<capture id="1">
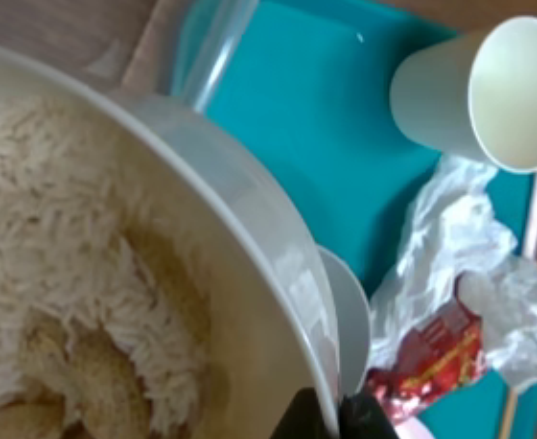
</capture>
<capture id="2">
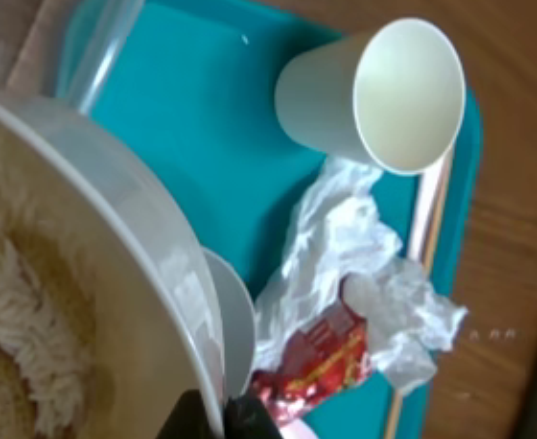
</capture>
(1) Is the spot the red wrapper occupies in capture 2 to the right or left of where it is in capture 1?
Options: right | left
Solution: left
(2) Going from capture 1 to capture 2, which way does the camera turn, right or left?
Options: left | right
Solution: right
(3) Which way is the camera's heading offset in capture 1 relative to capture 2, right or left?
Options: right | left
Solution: left
